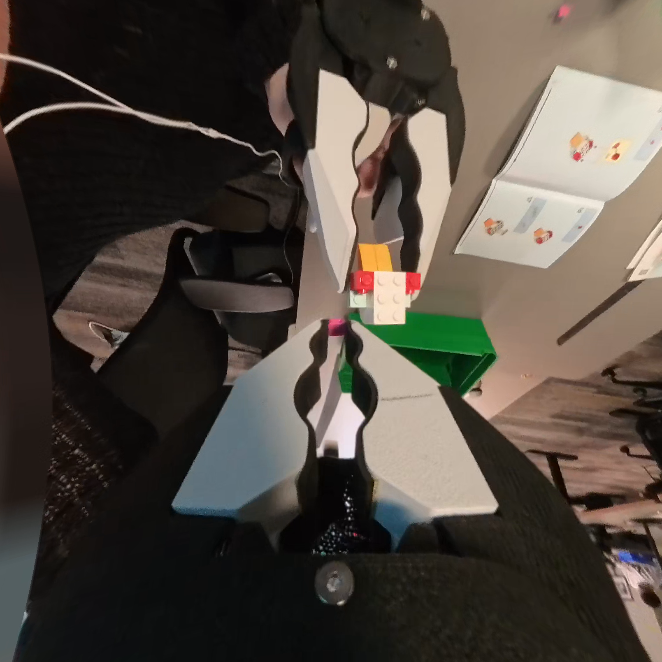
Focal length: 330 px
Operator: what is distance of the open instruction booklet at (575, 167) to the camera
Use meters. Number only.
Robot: 0.434
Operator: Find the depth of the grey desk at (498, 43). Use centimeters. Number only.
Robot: 36.3
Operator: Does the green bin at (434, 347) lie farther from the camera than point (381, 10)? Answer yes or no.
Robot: Yes.
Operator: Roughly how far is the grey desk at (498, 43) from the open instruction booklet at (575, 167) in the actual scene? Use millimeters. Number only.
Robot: 180
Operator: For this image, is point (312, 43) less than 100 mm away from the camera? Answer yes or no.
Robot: No.
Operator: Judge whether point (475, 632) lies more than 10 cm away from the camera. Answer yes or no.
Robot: No.
